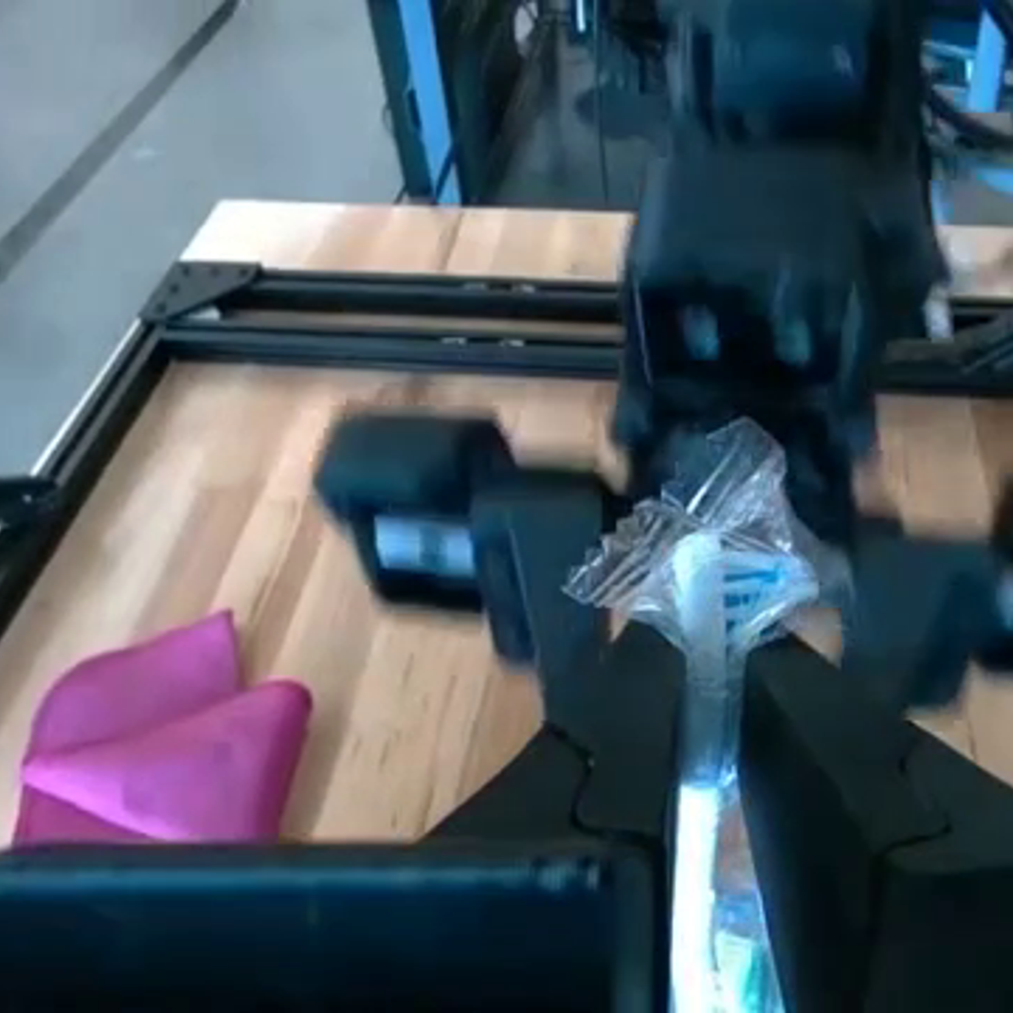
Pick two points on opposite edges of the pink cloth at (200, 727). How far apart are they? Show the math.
Real span ≈ 12.4 cm
Edge pixels: (32, 727), (305, 727)
Apparent span = 305 − 32 = 273 px
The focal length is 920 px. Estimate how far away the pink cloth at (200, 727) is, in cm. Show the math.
Depth = focal length × real span ÷ apparent span = 920 × 12.4 ÷ 273 = 41.8 cm
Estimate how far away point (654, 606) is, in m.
0.101
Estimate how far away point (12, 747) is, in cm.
41.6
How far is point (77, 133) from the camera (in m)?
2.796
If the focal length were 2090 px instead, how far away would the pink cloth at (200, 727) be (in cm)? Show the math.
Depth = focal length × real span ÷ apparent span = 2090 × 12.4 ÷ 273 = 94.9 cm
